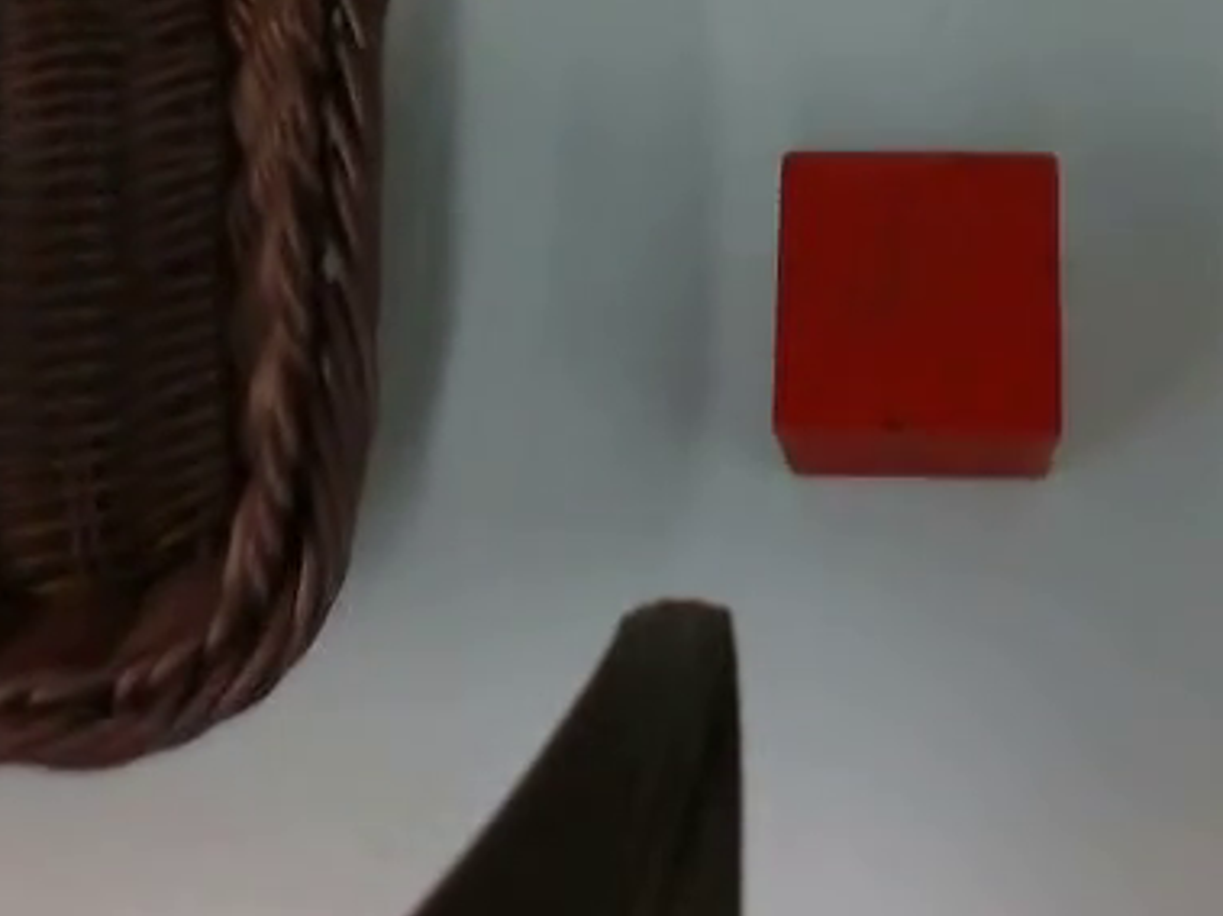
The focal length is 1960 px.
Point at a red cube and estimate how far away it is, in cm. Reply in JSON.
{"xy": [918, 308], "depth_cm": 33.4}
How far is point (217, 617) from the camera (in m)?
0.306
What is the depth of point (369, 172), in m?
0.332
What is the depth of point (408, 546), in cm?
37.7
